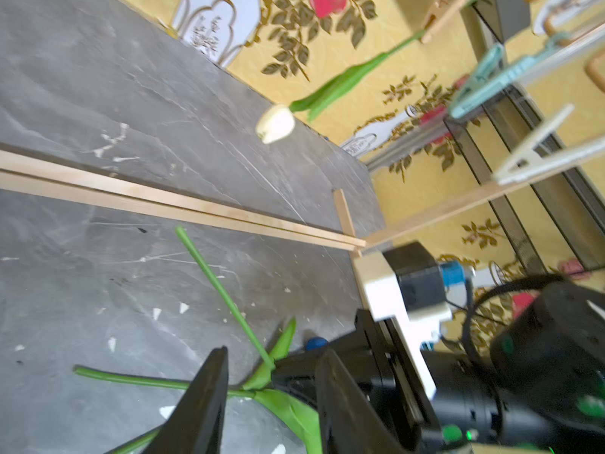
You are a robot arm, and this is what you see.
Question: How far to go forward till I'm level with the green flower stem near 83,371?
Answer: 2.7 inches along the approach axis.

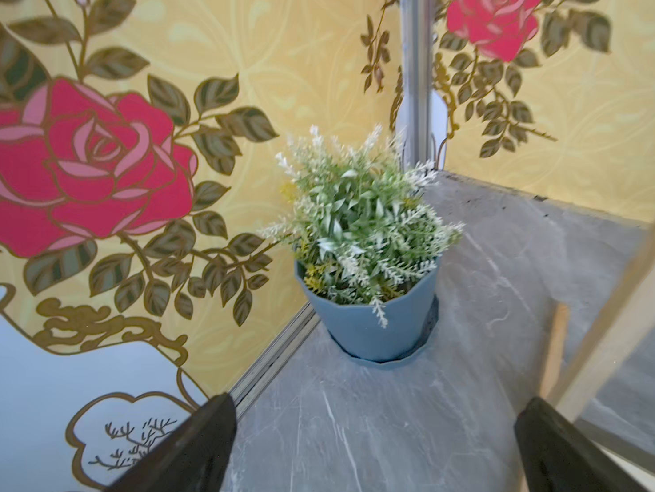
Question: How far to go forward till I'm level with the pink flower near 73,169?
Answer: 5.3 inches along the approach axis.

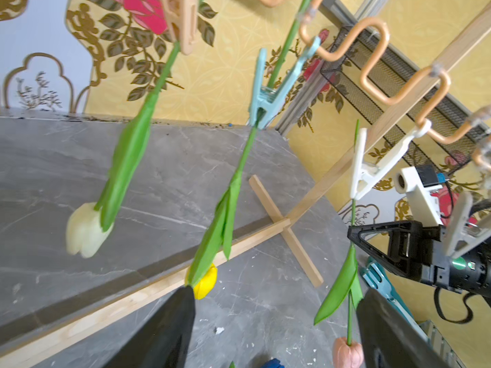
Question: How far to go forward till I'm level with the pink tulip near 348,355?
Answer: 3.5 inches along the approach axis.

